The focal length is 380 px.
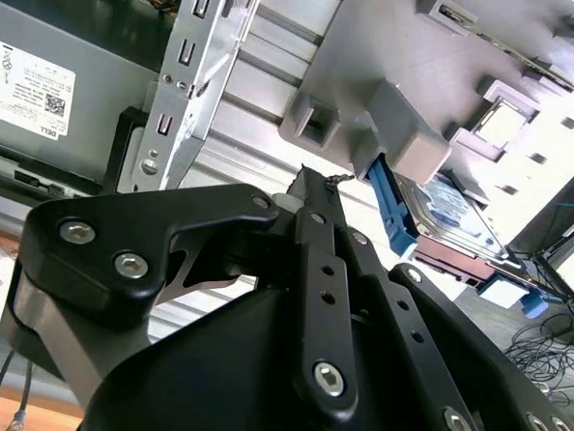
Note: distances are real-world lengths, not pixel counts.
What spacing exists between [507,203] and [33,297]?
0.434 m

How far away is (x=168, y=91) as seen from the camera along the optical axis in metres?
0.182

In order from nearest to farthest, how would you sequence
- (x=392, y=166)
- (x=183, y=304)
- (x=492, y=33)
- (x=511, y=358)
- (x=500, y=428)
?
(x=500, y=428), (x=392, y=166), (x=492, y=33), (x=183, y=304), (x=511, y=358)

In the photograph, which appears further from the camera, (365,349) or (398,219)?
(398,219)

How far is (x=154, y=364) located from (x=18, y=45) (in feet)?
0.661

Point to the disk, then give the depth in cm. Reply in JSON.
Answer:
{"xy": [449, 214], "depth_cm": 29.0}

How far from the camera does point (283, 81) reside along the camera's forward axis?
13.59 inches

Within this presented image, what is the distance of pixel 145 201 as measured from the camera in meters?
0.091

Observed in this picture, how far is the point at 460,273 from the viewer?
0.257 m

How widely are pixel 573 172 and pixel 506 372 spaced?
0.384 m

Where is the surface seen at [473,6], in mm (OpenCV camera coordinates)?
(148, -166, 303)

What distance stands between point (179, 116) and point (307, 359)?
0.154 m

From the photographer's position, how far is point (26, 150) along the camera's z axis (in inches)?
8.51

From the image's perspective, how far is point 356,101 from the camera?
1.135ft

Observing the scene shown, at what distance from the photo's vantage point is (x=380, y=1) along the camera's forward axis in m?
0.304

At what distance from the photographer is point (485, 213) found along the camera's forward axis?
1.343 ft

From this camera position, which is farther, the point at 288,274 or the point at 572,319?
the point at 572,319

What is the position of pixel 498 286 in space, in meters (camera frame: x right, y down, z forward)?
(0.142, 0.048, 0.256)
